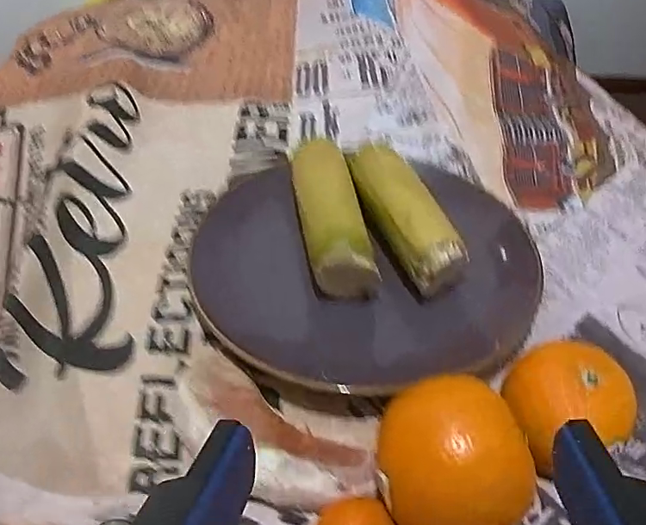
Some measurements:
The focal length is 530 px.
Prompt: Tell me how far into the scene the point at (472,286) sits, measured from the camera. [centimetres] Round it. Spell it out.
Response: Twenty-eight centimetres.

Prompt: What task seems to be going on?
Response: Picking up an orange fruit

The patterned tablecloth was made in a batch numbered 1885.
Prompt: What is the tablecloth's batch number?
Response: 1885

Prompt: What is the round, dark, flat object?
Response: It is a plate.

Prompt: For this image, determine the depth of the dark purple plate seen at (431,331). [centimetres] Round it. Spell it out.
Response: Twenty-six centimetres.

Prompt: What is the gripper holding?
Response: Nothing yet

